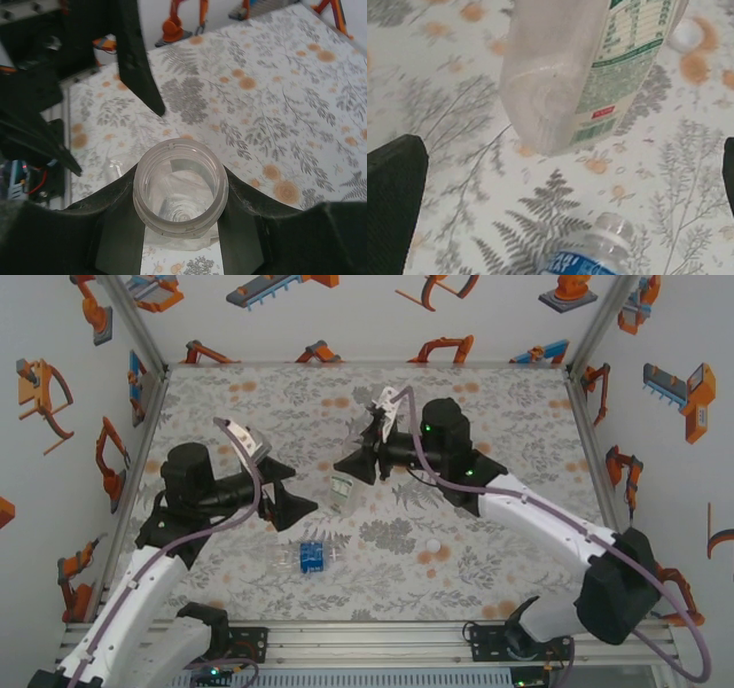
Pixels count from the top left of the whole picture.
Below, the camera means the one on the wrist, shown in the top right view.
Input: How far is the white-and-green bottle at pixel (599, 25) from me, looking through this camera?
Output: About 7 inches.
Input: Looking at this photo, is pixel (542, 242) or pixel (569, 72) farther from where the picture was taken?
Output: The farther one is pixel (542, 242).
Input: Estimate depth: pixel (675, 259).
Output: Roughly 15 inches.
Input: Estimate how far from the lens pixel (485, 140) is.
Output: Somewhere near 15 inches.
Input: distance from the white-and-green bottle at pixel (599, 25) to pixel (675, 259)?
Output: Around 10 inches.
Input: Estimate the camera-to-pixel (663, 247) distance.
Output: Roughly 15 inches from the viewpoint.
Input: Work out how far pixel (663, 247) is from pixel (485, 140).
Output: Around 6 inches, point to point.
